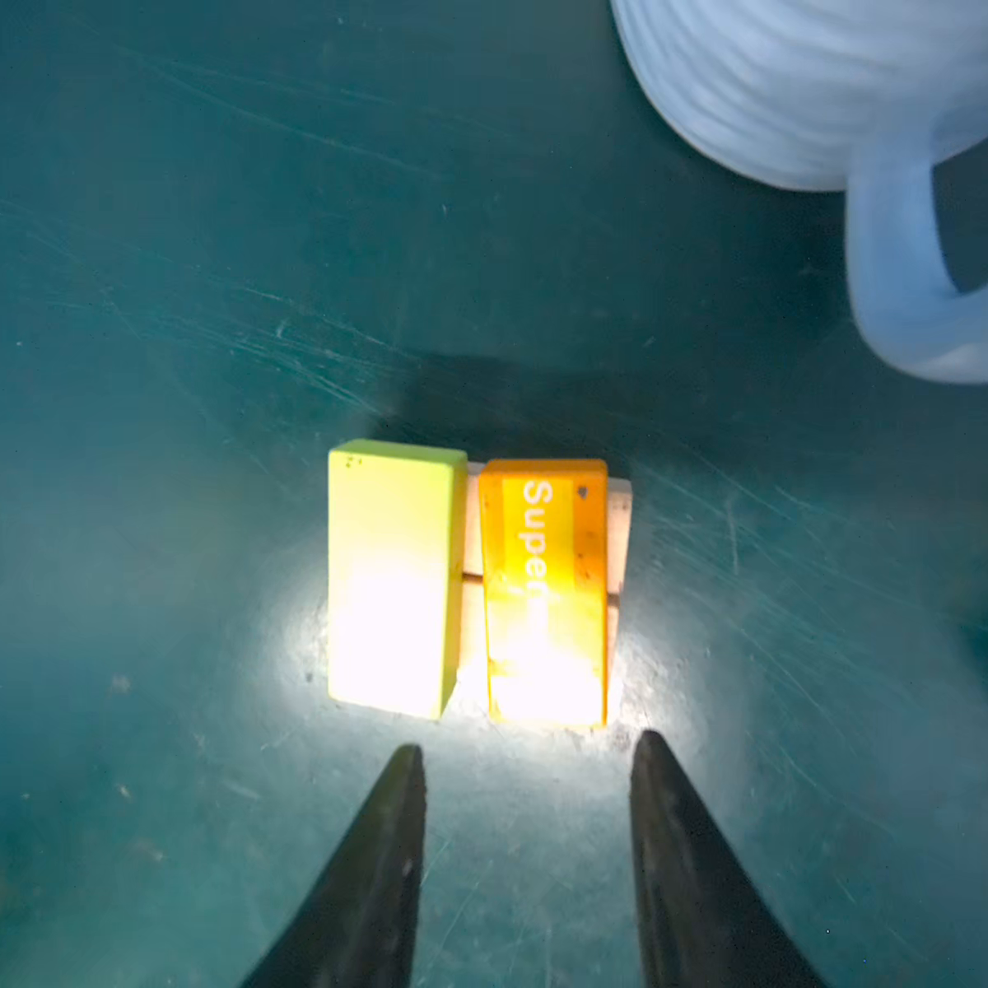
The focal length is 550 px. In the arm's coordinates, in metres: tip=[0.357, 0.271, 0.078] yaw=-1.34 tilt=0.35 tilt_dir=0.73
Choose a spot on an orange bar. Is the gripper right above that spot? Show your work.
Orange bar: at (542, 499)
Where the gripper would land: (531, 658)
Offset right in the picture ≈ 0.002 m
Offset up in the picture ≈ 0.035 m
Picture right, in the arm's axes = (cos(yaw), sin(yaw)) = (cos(-1.34), sin(-1.34)) = (0.229, -0.973)
Picture up, in the arm's axes = (-sin(yaw), cos(yaw)) = (0.973, 0.229)
Move = offset right × picture right + offset up × picture up = 0.002 × (0.229, -0.973) + 0.035 × (0.973, 0.229) = (0.035, 0.006) m
New position = tip + move = (0.357, 0.271) + (0.035, 0.006) = (0.392, 0.277) m
Distance to move = √(0.035² + 0.006²) = 0.036 m
Lined up (within 0.02 m)? 0.036 ≥ 0.02, so no
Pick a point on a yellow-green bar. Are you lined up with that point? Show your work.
Yellow-green bar: at (394, 488)
Where the gripper would land: (531, 658)
Offset right in the picture ≈ -0.031 m
Offset up in the picture ≈ 0.037 m
Picture right, in the arm's axes = (cos(yaw), sin(yaw)) = (cos(-1.34), sin(-1.34)) = (0.229, -0.973)
Picture up, in the arm's axes = (-sin(yaw), cos(yaw)) = (0.973, 0.229)
Move = offset right × picture right + offset up × picture up = -0.031 × (0.229, -0.973) + 0.037 × (0.973, 0.229) = (0.029, 0.039) m
New position = tip + move = (0.357, 0.271) + (0.029, 0.039) = (0.386, 0.310) m
Distance to move = √(0.029² + 0.039²) = 0.049 m
Lined up (within 0.02 m)? 0.049 ≥ 0.02, so no
